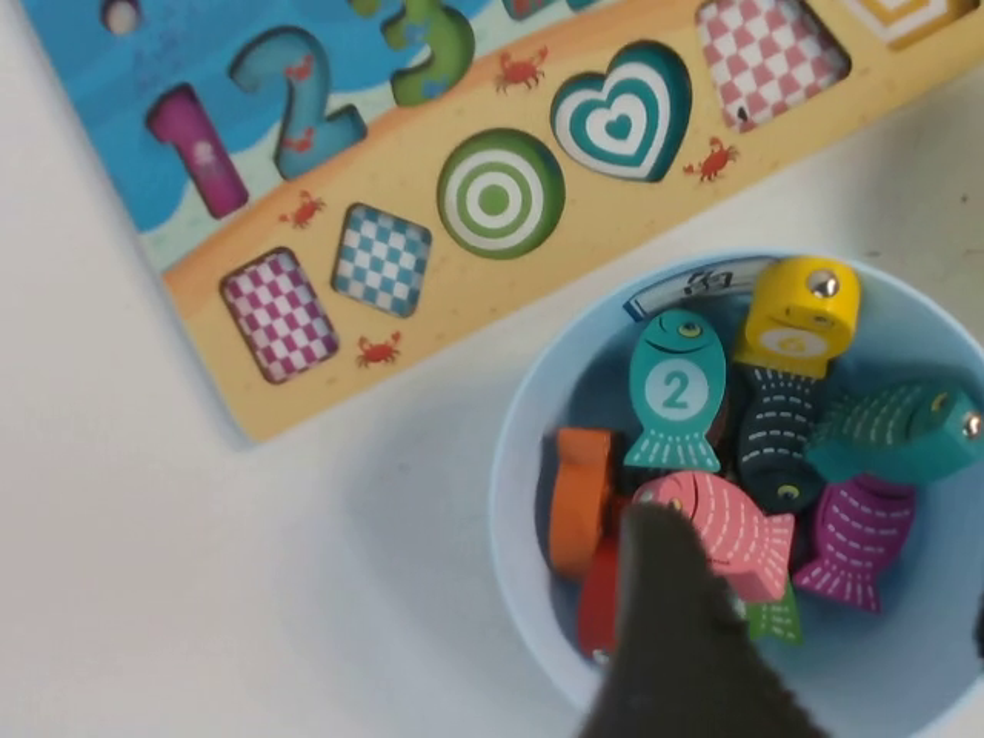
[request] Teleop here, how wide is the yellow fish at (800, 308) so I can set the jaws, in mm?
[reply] 23 mm
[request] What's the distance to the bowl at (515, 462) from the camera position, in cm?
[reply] 22.5 cm
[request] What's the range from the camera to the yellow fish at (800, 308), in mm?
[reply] 205 mm
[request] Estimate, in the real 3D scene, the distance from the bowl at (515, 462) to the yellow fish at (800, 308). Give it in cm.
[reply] 7.4 cm
